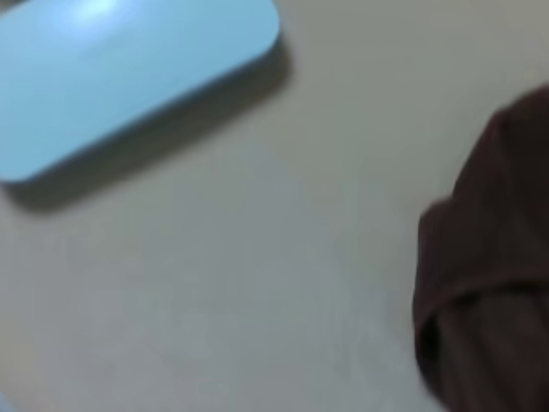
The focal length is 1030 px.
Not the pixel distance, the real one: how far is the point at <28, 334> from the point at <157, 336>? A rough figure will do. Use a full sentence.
The straight-line distance between the point at <28, 334> and the point at <157, 336> is 5 centimetres.
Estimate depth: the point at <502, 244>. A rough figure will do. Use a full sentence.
Seen from the camera, the point at <502, 244> lies at a depth of 40 centimetres.
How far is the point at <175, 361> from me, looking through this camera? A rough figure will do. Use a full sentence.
The camera is separated from the point at <175, 361> by 42 centimetres.
